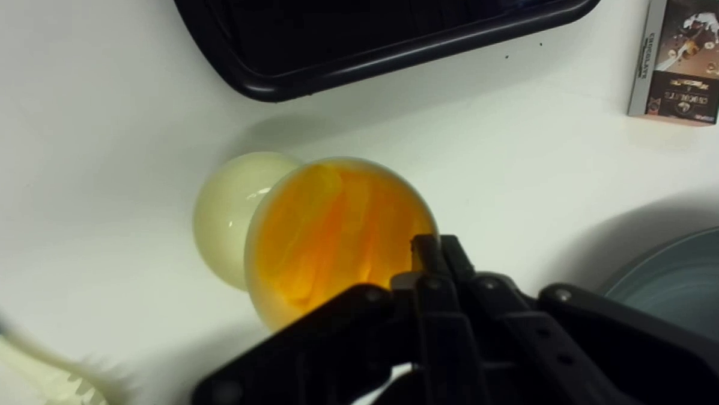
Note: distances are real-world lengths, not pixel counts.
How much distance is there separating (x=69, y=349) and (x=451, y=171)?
10.98 inches

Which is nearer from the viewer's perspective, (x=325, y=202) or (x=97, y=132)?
(x=325, y=202)

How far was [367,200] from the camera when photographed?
172 mm

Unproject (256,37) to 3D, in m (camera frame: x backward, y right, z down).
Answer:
(-0.268, -0.063, -0.100)

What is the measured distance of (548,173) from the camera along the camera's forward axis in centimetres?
30.4

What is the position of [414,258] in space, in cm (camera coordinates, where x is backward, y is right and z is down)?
(-15.7, 2.0, 2.0)

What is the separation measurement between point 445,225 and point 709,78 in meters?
0.190

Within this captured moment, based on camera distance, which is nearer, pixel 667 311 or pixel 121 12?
pixel 121 12

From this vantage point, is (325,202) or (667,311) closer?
(325,202)

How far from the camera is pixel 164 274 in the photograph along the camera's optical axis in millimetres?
286

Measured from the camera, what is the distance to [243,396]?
0.085 meters

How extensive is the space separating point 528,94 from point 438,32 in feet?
0.275

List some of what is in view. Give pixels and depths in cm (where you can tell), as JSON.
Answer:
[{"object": "grey plate", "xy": [688, 280], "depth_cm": 32.1}, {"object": "toothed pasta server", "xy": [65, 391], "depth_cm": 28.1}, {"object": "black tray", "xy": [423, 57], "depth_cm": 25.1}, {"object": "cup", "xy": [268, 313]}, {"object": "chocolate box", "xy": [688, 57], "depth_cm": 28.3}]

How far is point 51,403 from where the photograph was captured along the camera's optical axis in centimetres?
28.5

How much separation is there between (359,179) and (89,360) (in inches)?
9.53

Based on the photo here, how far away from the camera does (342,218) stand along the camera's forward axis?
6.71 inches

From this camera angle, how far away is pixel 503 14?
0.834 ft

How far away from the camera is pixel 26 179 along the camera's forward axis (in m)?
0.270
